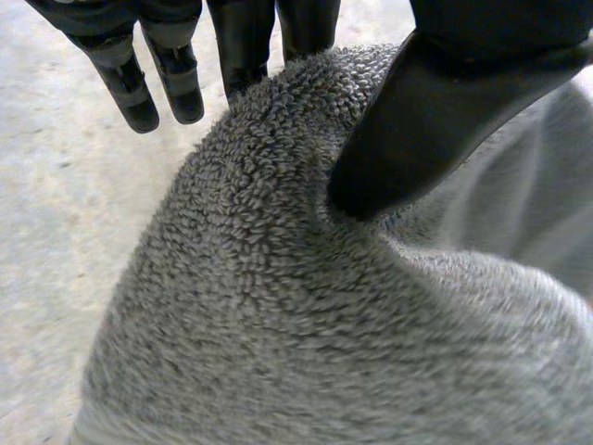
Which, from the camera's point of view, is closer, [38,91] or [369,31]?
[38,91]

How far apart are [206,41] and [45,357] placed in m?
0.60

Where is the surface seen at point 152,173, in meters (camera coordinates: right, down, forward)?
(-0.247, -0.089, 0.620)

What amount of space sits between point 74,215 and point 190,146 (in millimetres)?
223

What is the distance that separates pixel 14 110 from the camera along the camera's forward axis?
526mm

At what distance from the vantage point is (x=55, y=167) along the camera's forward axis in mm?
545

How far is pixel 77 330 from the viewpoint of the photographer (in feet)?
1.76

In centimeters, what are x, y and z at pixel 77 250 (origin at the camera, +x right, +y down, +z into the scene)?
(-33.4, 3.8, 54.8)

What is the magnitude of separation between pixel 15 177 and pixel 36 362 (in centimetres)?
26.5

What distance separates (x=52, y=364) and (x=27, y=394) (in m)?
0.04

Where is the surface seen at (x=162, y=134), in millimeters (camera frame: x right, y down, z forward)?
(-236, -159, 635)

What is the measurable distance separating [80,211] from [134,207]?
7.9cm

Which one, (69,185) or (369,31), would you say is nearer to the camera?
(69,185)

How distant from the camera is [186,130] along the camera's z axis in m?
0.66

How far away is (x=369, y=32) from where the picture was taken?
0.90m

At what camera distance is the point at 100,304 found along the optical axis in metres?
0.56

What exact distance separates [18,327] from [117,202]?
220mm

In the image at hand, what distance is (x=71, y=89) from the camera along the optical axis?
56.8 cm

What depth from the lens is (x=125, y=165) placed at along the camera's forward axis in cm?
59.8

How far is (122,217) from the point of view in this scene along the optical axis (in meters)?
0.59
